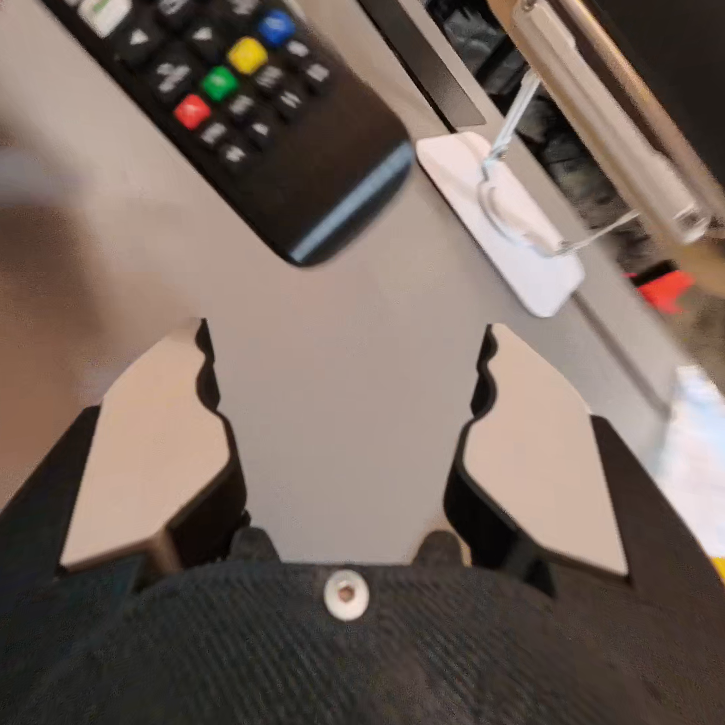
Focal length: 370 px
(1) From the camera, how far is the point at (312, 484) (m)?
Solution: 0.198 metres.
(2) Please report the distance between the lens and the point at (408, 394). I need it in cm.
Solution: Depth: 25.4 centimetres.
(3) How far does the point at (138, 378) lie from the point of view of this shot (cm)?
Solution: Roughly 9.3 centimetres.
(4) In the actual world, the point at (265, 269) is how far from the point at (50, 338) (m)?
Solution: My estimate is 0.114 metres.
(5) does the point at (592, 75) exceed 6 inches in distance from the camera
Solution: yes
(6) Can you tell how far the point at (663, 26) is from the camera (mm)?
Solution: Close to 233 millimetres.
